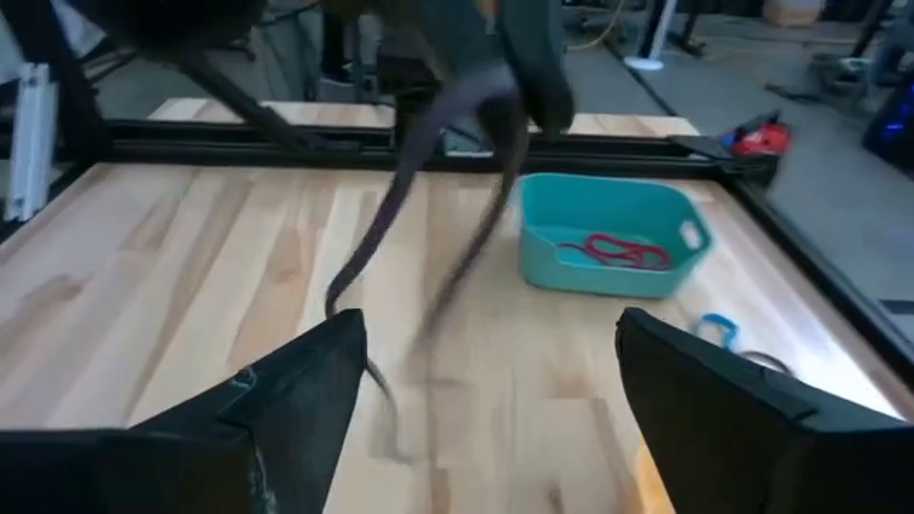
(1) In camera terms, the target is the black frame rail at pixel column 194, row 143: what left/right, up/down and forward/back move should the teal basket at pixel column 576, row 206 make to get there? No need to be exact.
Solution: 41 centimetres to the left, 8 centimetres up, 8 centimetres forward
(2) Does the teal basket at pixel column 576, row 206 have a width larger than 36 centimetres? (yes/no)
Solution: no
